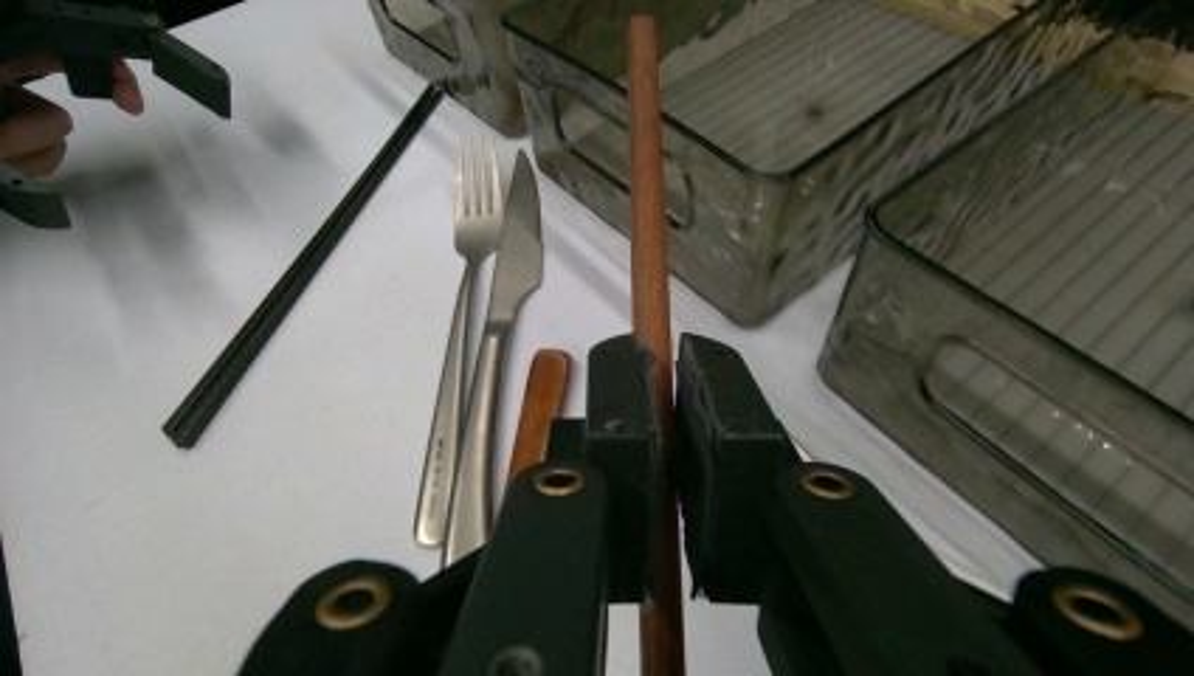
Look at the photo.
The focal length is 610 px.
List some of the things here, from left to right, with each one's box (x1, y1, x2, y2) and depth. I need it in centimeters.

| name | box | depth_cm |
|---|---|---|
| black chopstick | [163, 84, 442, 448] | 23.9 |
| clear gray plastic bin | [369, 0, 527, 138] | 30.7 |
| silver fork | [414, 138, 504, 546] | 30.4 |
| silver knife | [442, 152, 543, 566] | 27.6 |
| clear gray plastic bin | [504, 0, 1101, 324] | 31.6 |
| clear gray plastic bin | [819, 34, 1194, 625] | 24.2 |

